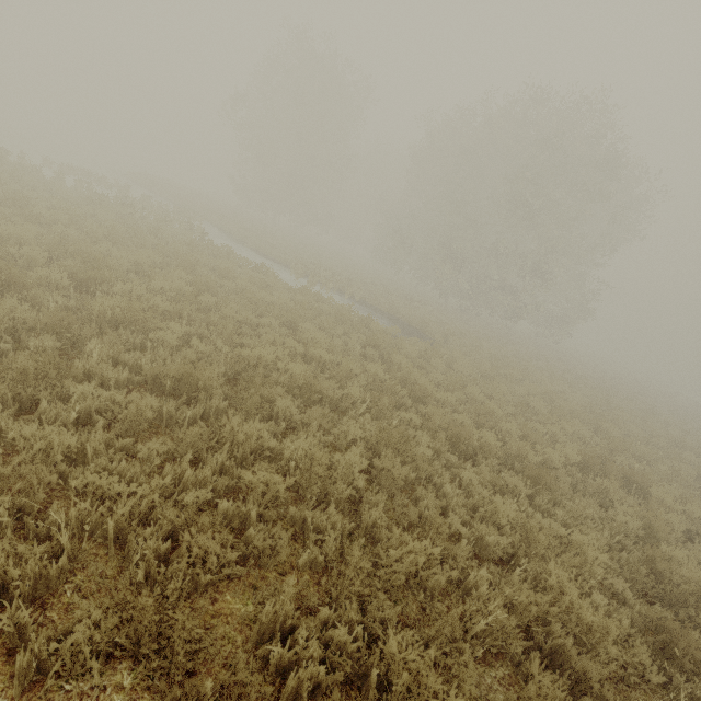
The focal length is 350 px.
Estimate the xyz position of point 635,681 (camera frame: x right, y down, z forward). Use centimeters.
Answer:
(308, 357, 378)

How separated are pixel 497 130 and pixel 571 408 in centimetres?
2143

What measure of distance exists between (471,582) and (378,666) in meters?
1.69

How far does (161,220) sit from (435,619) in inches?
665

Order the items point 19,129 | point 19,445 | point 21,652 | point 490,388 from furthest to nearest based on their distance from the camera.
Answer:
point 19,129 > point 490,388 > point 19,445 > point 21,652

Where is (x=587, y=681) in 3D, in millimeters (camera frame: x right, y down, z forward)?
(2269, 3170, 3354)

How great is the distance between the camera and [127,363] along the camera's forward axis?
546cm

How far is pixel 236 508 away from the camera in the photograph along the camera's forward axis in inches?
147

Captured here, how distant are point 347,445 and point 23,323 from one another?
5340 millimetres

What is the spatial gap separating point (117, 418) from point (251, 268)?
37.0ft

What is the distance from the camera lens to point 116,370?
482 centimetres

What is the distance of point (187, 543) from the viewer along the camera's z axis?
9.84 ft

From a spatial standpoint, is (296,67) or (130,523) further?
(296,67)

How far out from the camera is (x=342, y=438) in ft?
18.9

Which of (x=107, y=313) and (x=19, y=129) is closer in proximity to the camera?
(x=107, y=313)

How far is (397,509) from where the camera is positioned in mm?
4680

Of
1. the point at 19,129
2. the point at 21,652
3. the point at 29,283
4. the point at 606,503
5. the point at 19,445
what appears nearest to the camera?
the point at 21,652

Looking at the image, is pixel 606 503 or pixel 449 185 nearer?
pixel 606 503

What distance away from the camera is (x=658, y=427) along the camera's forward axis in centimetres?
1691

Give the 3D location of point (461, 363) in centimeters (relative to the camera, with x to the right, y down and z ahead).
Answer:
(405, 46, 1278)

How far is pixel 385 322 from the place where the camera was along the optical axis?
17.2m
